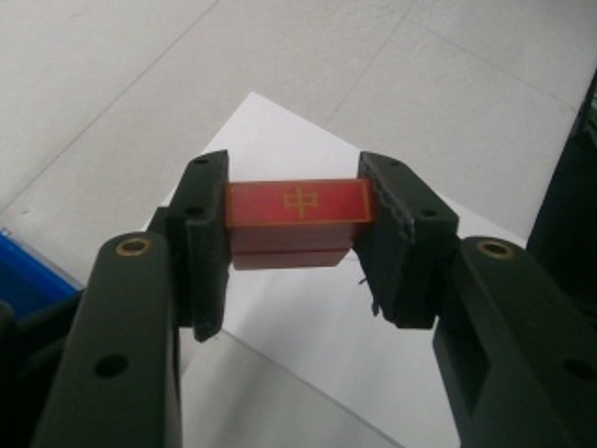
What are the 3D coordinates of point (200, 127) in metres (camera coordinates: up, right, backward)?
(0.046, -0.047, -0.190)

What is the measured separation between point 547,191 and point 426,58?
94 millimetres

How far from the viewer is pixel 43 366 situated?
63 mm

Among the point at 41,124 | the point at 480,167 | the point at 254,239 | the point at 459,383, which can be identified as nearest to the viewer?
the point at 459,383

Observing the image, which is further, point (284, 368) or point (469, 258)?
point (284, 368)

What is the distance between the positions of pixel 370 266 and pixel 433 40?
18.4cm

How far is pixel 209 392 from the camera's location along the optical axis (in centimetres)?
14.7

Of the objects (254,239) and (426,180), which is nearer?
(254,239)

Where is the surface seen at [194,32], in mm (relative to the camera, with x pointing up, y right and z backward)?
(102, -55, -212)

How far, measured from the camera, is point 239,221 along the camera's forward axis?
96 millimetres

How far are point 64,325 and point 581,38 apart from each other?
30.8 cm

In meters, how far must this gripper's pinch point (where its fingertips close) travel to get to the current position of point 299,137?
0.096

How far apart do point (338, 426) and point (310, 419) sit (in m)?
0.011

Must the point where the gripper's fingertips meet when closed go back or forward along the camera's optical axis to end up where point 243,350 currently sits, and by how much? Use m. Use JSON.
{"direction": "forward", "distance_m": 0.047}

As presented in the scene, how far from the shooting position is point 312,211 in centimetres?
10.0

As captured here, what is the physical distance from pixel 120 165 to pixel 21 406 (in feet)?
0.441

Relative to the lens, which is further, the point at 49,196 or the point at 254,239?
the point at 49,196

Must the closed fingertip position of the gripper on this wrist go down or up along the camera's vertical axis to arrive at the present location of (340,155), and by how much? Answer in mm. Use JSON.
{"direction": "up", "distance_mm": 28}

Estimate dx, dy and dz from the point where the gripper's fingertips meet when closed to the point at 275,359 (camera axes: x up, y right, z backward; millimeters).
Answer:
(-57, -5, -47)

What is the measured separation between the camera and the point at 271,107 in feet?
0.658

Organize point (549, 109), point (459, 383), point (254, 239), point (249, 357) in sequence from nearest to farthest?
point (459, 383), point (254, 239), point (249, 357), point (549, 109)

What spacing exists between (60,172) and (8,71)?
2.56 inches

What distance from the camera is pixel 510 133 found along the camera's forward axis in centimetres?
21.7

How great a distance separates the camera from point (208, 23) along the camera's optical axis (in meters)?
0.216

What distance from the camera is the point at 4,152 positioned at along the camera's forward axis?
0.559ft

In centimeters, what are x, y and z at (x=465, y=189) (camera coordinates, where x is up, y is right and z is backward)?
(1.6, 7.9, -19.9)

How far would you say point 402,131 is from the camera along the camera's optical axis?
20.7 centimetres
